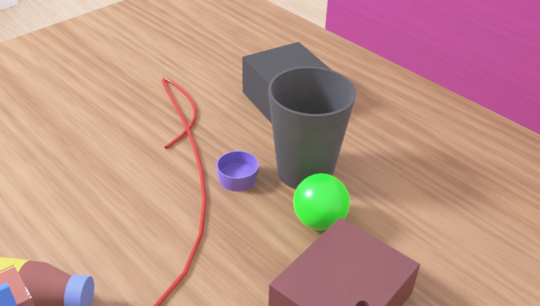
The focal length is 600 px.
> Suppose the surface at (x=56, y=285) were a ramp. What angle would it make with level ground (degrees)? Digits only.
26
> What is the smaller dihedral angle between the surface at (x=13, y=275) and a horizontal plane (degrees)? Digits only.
0
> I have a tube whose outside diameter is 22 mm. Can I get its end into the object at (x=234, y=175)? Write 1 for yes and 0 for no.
1
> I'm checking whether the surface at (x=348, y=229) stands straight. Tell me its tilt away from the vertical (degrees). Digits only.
90
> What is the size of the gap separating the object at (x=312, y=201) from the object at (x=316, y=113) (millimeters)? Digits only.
13
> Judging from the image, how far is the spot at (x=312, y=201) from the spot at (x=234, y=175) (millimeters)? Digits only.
114
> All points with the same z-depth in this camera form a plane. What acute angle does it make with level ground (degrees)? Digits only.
50
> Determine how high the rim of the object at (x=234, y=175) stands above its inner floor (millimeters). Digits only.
15
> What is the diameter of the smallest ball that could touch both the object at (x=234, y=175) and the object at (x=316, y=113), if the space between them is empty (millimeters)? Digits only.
19
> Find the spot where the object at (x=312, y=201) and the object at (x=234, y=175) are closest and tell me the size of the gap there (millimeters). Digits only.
53
